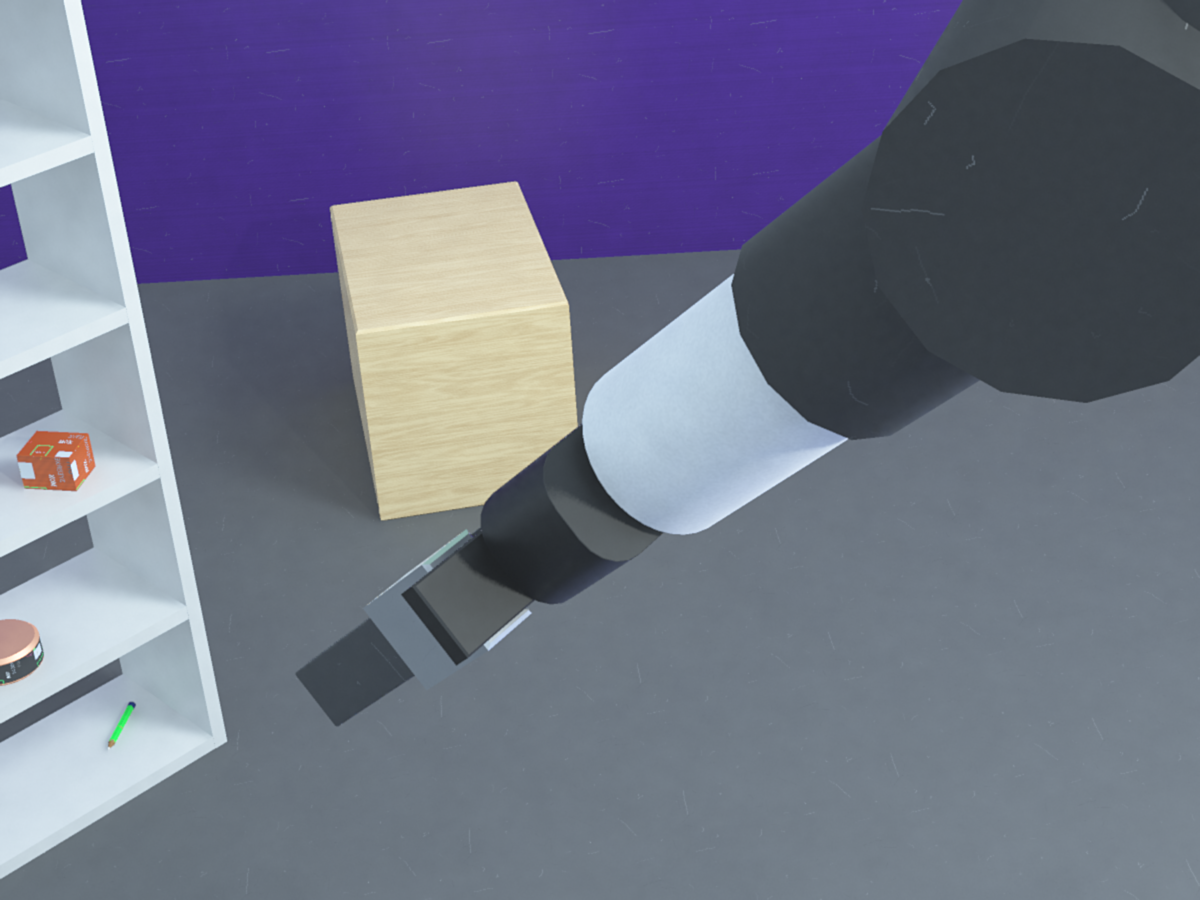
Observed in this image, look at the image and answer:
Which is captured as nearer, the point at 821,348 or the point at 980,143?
the point at 980,143

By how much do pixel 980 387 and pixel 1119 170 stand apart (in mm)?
2770

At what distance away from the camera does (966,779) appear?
226.4cm

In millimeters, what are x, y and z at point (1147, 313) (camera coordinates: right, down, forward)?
(87, -22, 314)

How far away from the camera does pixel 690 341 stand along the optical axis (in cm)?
39.5

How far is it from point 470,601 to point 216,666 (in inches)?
85.38

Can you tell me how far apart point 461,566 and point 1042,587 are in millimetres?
2236

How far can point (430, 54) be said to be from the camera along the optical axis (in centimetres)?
329.7

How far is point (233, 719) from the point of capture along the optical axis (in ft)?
7.988

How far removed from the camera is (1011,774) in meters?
2.267

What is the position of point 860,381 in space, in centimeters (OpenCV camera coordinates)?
(4.8, -1.3, 36.3)

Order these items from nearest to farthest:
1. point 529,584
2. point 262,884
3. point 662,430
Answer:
1. point 662,430
2. point 529,584
3. point 262,884

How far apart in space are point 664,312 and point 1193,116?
3010mm

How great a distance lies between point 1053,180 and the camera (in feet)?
1.011

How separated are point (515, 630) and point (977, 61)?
2282 millimetres

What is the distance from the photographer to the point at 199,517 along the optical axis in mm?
2836

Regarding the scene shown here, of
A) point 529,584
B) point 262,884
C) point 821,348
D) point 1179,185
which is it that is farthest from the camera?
point 262,884

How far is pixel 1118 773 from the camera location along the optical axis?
88.91 inches

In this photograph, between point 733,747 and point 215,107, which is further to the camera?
point 215,107

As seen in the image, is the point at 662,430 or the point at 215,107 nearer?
the point at 662,430

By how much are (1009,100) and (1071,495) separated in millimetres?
2526

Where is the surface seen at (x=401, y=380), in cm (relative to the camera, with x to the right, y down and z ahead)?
(-27.0, -9.4, 269.0)

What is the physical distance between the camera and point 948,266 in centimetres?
32.2
